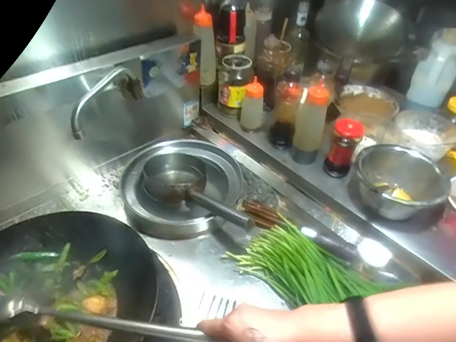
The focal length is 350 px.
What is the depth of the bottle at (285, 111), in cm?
93.2
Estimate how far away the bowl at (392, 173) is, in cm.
80.6
